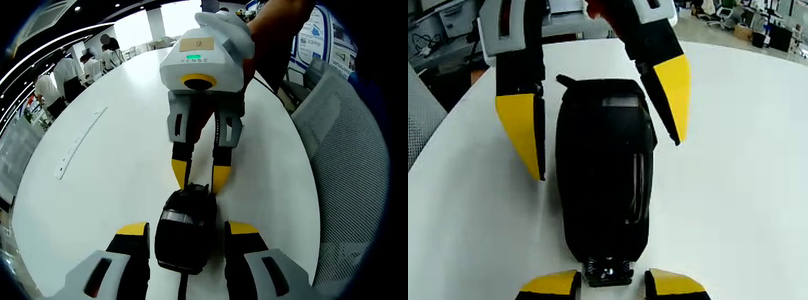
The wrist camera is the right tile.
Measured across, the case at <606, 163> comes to 4.4 centimeters.
